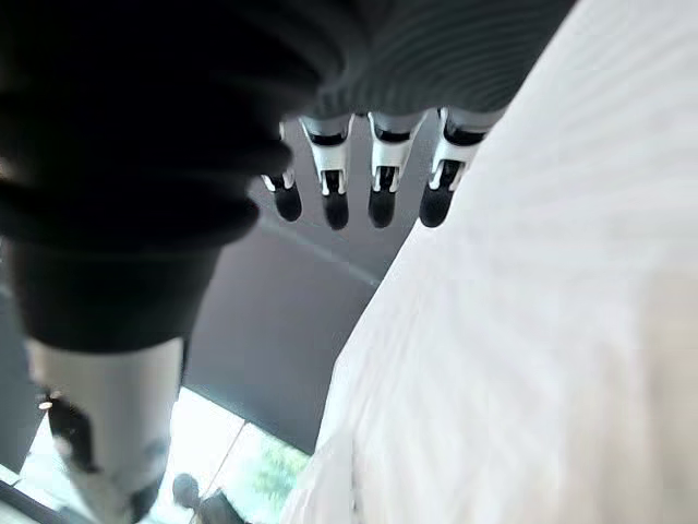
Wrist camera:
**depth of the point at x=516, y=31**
Somewhere near 7.7 centimetres.

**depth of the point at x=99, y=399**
Somewhere near 7.1 centimetres.

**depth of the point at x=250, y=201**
Somewhere near 7.1 centimetres.

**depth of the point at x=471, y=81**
Somewhere near 8.9 centimetres.

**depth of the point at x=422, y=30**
Somewhere near 7.3 centimetres.

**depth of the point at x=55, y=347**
Somewhere near 6.6 centimetres.

